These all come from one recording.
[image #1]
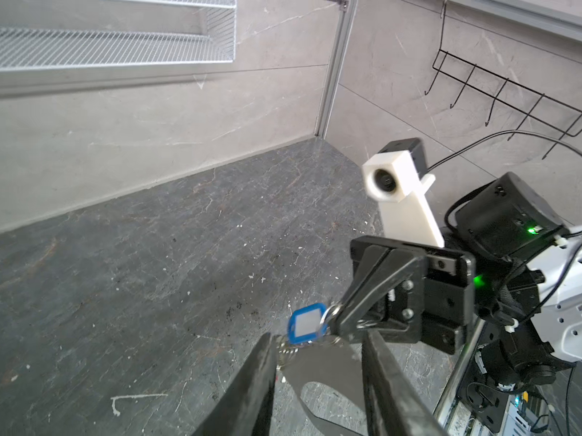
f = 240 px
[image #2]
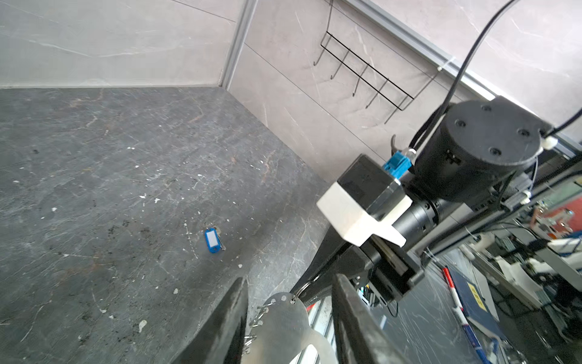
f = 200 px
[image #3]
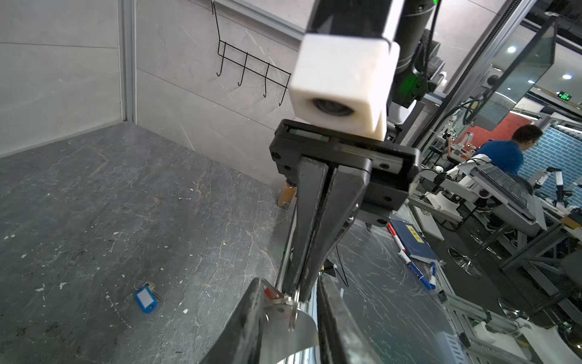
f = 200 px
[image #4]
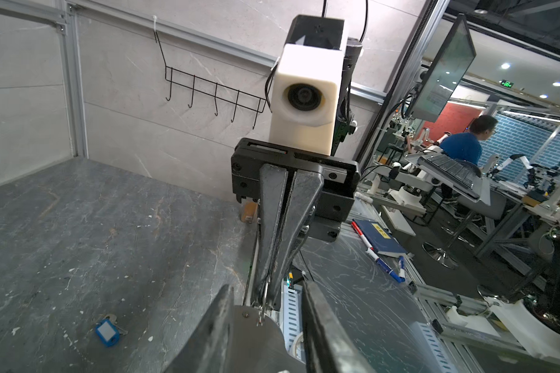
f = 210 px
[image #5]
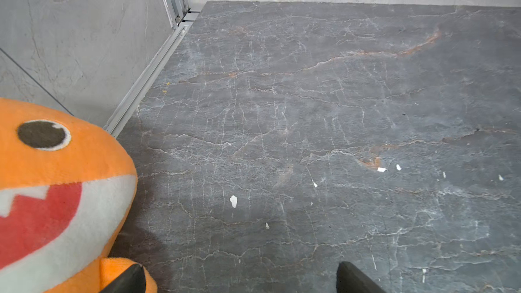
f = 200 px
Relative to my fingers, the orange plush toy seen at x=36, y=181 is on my left.
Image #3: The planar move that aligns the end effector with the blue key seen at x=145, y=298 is 256 mm left and 265 mm down.
